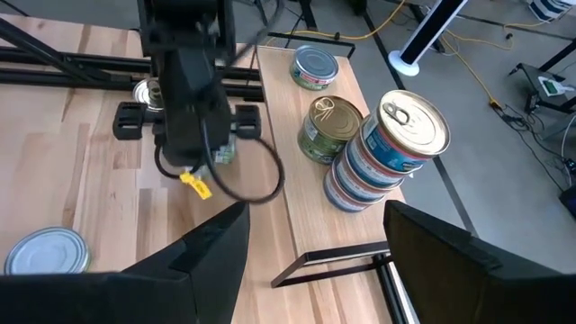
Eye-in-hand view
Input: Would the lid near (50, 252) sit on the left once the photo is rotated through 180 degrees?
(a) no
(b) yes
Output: a
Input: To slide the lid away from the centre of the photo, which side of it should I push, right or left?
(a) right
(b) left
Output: a
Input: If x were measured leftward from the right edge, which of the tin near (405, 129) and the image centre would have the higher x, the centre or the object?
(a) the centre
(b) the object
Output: a
